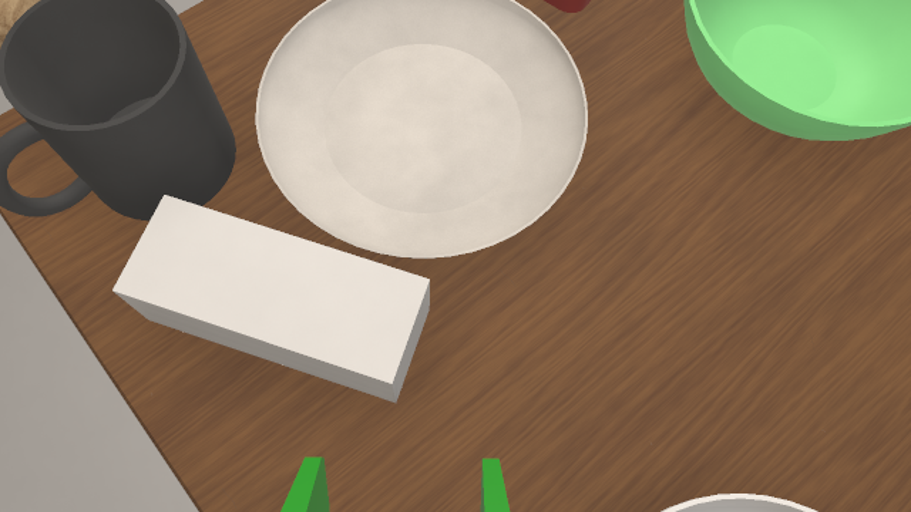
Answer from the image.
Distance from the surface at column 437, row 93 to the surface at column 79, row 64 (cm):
20.2
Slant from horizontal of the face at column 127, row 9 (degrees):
90
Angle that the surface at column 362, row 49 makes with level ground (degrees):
20
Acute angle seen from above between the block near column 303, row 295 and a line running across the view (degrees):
18
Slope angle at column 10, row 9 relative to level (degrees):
90
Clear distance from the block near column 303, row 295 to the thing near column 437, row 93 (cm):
1.4
